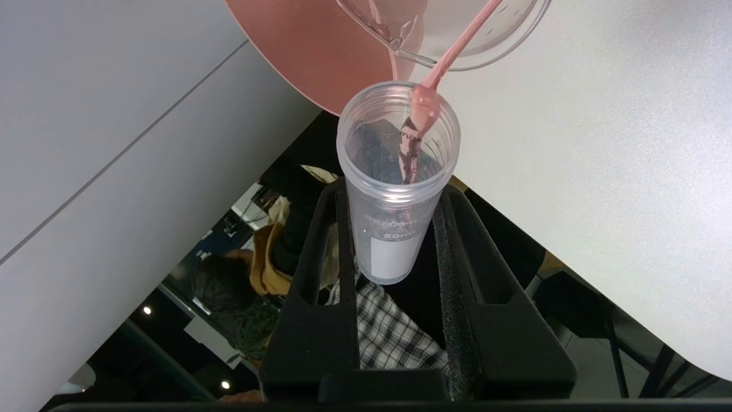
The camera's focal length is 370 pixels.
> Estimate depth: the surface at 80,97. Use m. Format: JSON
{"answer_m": 0.29}
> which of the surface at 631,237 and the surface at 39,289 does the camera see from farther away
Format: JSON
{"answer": "surface at 39,289"}
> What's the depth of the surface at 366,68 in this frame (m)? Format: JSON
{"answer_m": 0.27}
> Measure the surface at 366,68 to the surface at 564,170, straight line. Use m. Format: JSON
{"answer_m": 0.17}
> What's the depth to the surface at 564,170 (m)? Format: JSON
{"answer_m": 0.28}
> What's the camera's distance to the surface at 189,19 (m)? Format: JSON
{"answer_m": 0.33}
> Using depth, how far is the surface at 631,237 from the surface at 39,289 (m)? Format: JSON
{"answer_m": 0.58}
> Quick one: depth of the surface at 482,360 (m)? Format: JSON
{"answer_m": 0.07}
